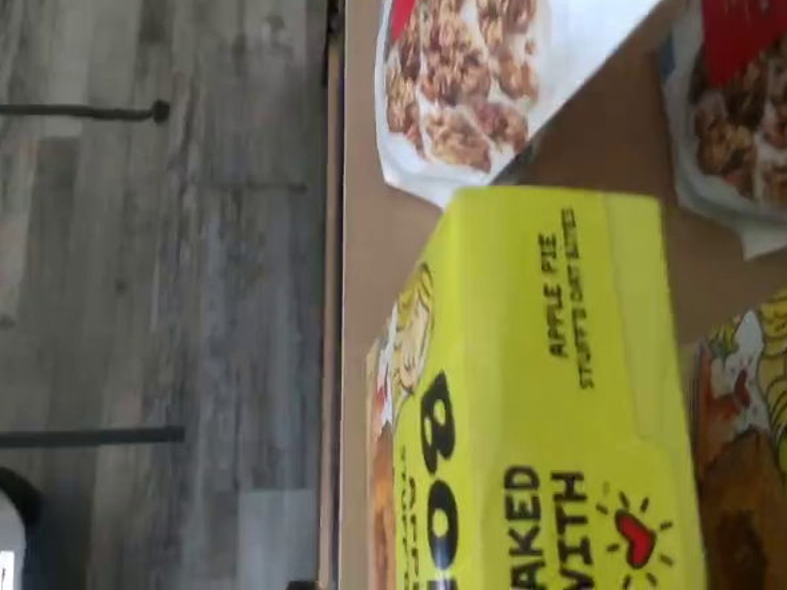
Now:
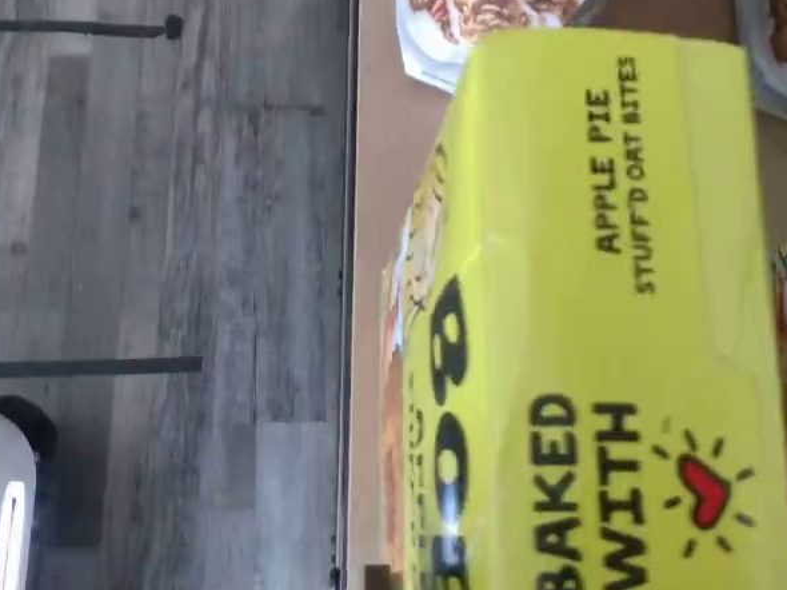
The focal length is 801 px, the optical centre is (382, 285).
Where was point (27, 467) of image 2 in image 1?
[16, 538]
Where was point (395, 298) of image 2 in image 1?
[383, 380]
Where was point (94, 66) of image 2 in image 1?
[83, 147]
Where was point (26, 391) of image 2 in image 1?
[10, 462]
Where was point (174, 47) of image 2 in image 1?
[161, 130]
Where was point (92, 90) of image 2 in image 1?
[82, 170]
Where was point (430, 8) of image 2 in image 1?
[405, 132]
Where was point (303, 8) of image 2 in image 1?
[284, 93]
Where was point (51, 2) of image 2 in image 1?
[42, 87]
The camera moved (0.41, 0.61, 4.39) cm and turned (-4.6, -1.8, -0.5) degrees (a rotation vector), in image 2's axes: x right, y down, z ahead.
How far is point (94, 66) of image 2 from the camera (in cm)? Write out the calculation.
Same point in image 1: (83, 147)
Lens distortion: small
Without the rotation = (83, 147) rotated by (4.6, 1.8, 0.5) degrees = (108, 79)
Parallax in x = 108 - 94 = 14 px
Pixels from centre = 108 - 382 = -274 px
Depth = (focal length · move right - pixels from centre · move ahead) / parallax = (801 · 0.41 - (-274) · 4.39) / 14 = (328.41 - (-1202.86)) / 14 = 1531.27 / 14 = 109.4 cm
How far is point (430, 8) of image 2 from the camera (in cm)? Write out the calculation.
Same point in image 1: (405, 132)
Lens distortion: small
Without the rotation = (405, 132) rotated by (4.6, 1.8, 0.5) degrees = (433, 64)
Parallax in y = 64 - 8 = 56 px
Pixels from centre = 64 - 285 = -221 px
Depth = (focal length · move down - pixels from centre · move ahead) / parallax = (801 · 0.61 - (-221) · 4.39) / 56 = (488.61 - (-970.19)) / 56 = 1458.8 / 56 = 26.1 cm
